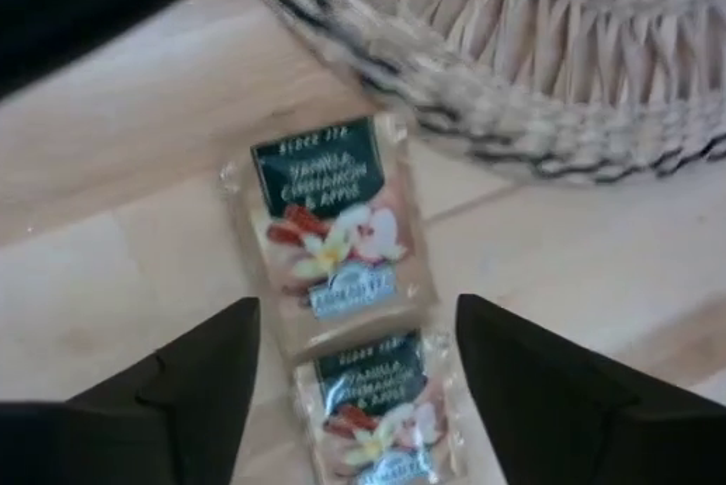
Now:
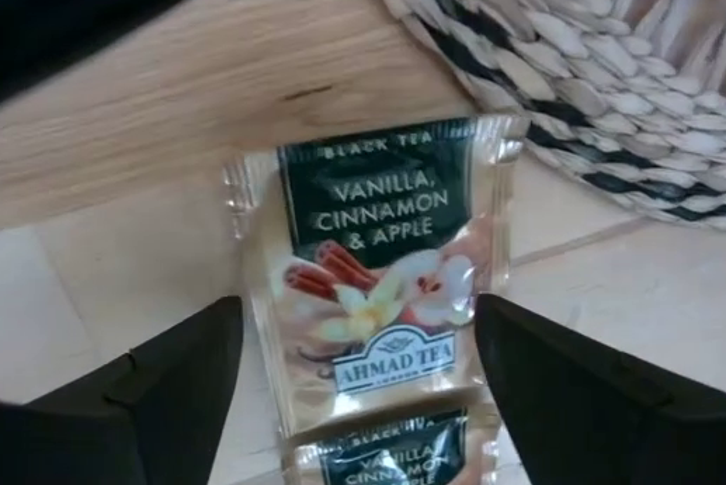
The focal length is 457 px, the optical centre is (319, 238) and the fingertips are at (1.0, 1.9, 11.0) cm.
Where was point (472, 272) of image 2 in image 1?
[394, 220]
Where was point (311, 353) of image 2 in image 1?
[291, 289]
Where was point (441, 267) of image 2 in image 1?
[371, 217]
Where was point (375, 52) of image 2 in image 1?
[317, 86]
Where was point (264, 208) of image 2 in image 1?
[251, 186]
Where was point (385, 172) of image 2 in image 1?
[322, 155]
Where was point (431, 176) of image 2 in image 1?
[353, 156]
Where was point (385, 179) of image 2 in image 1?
[323, 160]
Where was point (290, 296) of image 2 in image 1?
[272, 248]
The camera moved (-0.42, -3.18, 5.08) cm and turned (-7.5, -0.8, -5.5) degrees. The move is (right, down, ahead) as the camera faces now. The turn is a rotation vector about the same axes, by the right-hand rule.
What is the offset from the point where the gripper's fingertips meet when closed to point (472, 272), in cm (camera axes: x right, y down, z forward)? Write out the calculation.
In image 1: (394, 220)
Lens distortion: small
Without the rotation = (394, 220) rotated by (7.5, 0.8, 5.5) degrees = (406, 167)
Parallax in y = 167 - 272 = -105 px
Pixels from centre = 167 - 238 = -71 px
Depth = (focal length * move down - pixels from centre * move ahead) / parallax = (457 * (-3.18) - (-71) * 5.08) / (-105) = (-1453.26 - (-360.68)) / (-105) = -1092.58 / (-105) = 10.4 cm
Right of the camera = (x - centre x) * depth / focal length = (472 - 319) * 10.4 / 457 = 3.5 cm
Down from the camera = (y - centre y) * depth / focal length = (272 - 238) * 10.4 / 457 = 0.8 cm
Offset = (right, down, depth) - fingertips = (3.5, 0.8, 10.4) - (1.0, 1.9, 11.0) = (2.5, -1.1, -0.6) cm
Would the fingertips close on that exact spot? maybe
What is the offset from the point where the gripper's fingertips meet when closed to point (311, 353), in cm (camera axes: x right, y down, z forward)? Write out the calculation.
In image 1: (291, 289)
Lens distortion: small
Without the rotation = (291, 289) rotated by (7.5, 0.8, 5.5) degrees = (296, 226)
Parallax in y = 226 - 353 = -127 px
Pixels from centre = 226 - 238 = -12 px
Depth = (focal length * move down - pixels from centre * move ahead) / parallax = (457 * (-3.18) - (-12) * 5.08) / (-127) = (-1453.26 - (-60.96)) / (-127) = -1392.3 / (-127) = 11.0 cm
Right of the camera = (x - centre x) * depth / focal length = (311 - 319) * 11.0 / 457 = -0.2 cm
Down from the camera = (y - centre y) * depth / focal length = (353 - 238) * 11.0 / 457 = 2.8 cm
Offset = (right, down, depth) - fingertips = (-0.2, 2.8, 11.0) - (1.0, 1.9, 11.0) = (-1.2, 0.9, 0.0) cm
Would the fingertips close on that exact spot? yes
